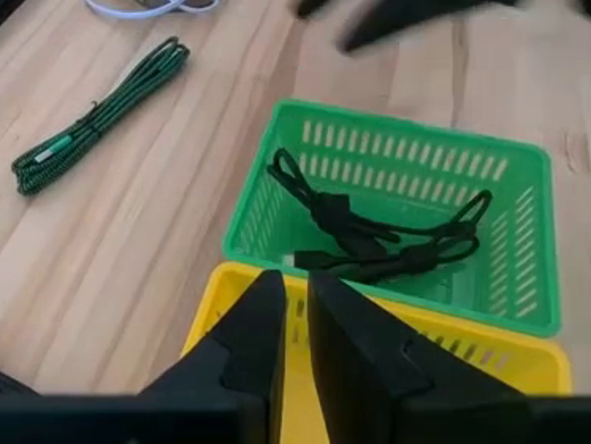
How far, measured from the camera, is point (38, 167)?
31.5 cm

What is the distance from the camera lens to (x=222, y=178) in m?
0.34

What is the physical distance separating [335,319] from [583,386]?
0.24m

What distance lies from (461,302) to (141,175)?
212 mm

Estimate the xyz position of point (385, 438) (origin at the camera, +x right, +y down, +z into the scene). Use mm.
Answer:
(11, 27, 65)

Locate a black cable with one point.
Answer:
(374, 237)

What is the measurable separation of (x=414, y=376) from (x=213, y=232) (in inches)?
10.07

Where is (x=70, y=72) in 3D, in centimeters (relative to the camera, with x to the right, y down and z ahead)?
(-17.9, -11.9, 38.9)

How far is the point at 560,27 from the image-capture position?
0.45 metres

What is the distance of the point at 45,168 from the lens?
12.53 inches

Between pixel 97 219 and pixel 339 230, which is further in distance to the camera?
pixel 97 219

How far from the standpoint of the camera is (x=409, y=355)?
7.1 cm

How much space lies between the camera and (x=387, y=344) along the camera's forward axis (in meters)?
0.07

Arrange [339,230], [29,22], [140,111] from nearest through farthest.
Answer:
[339,230]
[140,111]
[29,22]

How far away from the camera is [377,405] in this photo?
0.220ft

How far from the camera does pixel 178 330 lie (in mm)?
275

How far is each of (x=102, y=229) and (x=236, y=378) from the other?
271mm

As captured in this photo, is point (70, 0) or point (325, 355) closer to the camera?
point (325, 355)
